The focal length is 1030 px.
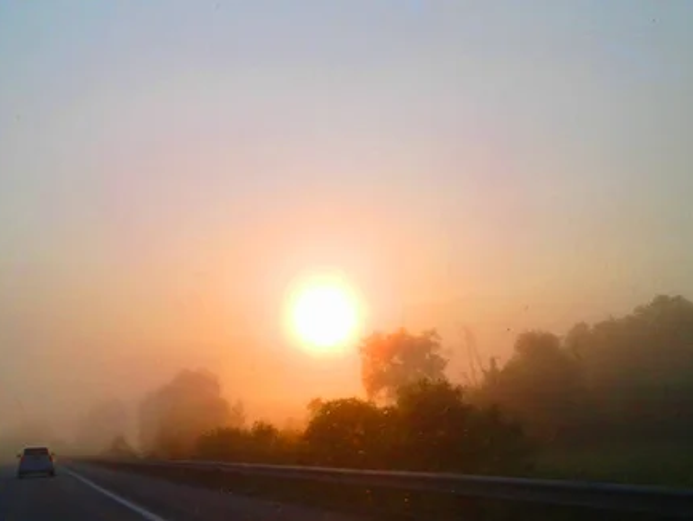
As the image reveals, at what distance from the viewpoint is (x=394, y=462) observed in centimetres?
4024

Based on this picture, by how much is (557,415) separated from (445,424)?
7.70 metres

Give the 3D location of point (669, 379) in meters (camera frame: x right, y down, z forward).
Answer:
(12.21, 4.47, 38.99)

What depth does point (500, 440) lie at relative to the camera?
38.7 metres

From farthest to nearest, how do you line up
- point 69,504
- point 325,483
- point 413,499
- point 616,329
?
point 616,329
point 69,504
point 325,483
point 413,499

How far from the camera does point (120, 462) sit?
7238 centimetres

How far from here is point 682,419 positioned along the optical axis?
36.8m

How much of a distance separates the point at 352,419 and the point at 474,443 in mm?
10879

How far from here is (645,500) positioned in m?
12.4

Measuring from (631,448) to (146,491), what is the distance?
699 inches

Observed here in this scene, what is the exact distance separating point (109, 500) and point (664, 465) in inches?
666

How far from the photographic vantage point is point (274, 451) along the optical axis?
54240 mm

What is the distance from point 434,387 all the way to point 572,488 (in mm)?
27450

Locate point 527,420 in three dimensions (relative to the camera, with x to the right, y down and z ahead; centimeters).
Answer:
(793, 702, 4522)

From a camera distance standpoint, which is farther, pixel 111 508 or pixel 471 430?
pixel 471 430

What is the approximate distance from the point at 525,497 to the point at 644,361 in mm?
28531

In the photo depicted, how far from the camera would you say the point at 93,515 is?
83.7 feet

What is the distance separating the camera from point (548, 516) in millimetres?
15419

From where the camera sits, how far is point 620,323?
164 ft

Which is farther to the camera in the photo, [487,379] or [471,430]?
[487,379]

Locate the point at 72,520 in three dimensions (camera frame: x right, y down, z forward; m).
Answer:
(-6.42, 6.08, 24.04)

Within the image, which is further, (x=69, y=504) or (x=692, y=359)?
(x=692, y=359)

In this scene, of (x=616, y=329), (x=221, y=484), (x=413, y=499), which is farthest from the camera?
(x=616, y=329)
